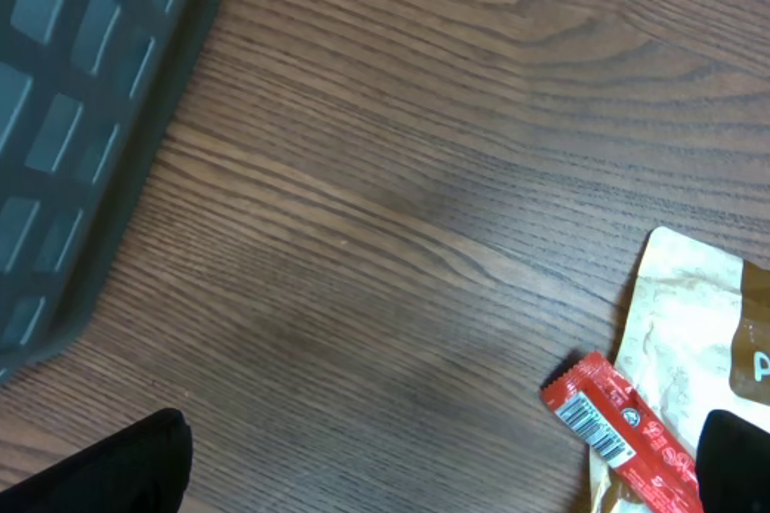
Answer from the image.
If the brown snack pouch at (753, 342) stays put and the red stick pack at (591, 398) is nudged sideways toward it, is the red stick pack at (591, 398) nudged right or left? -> right
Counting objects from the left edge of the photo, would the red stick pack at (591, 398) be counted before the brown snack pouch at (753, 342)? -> yes
